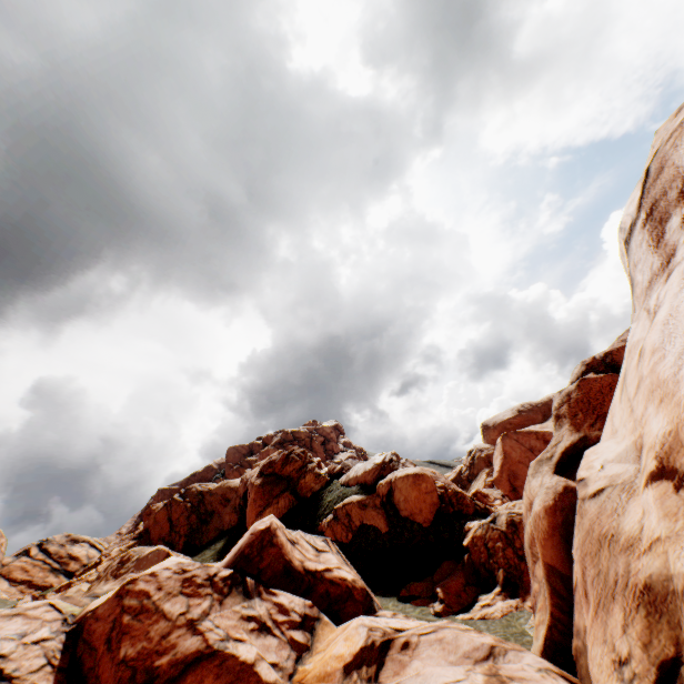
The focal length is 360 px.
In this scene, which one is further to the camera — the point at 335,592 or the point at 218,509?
the point at 218,509

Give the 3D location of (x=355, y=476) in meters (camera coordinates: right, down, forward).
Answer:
(1.67, 16.46, 43.30)

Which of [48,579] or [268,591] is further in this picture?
[48,579]

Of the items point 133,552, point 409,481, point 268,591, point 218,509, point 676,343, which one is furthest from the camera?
point 218,509

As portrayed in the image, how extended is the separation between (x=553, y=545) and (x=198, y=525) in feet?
208

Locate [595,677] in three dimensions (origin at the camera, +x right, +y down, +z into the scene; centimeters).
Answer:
(381, 505, 535)

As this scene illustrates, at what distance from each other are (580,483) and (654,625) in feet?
11.1

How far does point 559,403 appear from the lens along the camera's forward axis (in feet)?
54.2

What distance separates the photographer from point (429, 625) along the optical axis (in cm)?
1043

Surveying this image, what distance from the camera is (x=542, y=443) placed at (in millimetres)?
62095

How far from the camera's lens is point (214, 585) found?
41.5ft

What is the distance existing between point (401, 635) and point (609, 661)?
6.54m

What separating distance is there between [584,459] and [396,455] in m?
37.8

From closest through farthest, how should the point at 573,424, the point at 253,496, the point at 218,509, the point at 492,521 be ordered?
1. the point at 573,424
2. the point at 492,521
3. the point at 253,496
4. the point at 218,509

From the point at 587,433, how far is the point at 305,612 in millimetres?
12933

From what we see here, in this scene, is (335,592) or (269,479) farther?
(269,479)

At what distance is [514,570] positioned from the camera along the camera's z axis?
25427mm

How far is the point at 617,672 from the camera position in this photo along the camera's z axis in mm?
4916

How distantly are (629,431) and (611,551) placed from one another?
266 centimetres

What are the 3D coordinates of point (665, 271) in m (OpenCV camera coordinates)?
(7.12, -1.54, 7.79)

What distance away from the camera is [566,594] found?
31.4 feet

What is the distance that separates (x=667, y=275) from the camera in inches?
301

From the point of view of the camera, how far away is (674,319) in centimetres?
652
